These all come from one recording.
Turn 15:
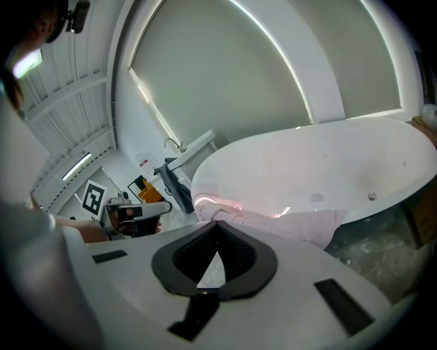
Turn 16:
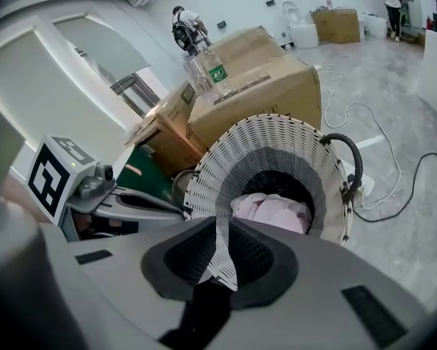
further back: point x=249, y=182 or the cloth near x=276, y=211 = point x=249, y=182
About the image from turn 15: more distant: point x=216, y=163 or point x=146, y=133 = point x=146, y=133
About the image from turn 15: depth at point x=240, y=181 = 29.5 in
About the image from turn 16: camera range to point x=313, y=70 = 9.5 in
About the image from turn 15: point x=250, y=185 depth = 29.9 in
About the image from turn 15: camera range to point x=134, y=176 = 133.4 in
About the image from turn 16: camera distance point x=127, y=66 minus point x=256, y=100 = 20.8 in
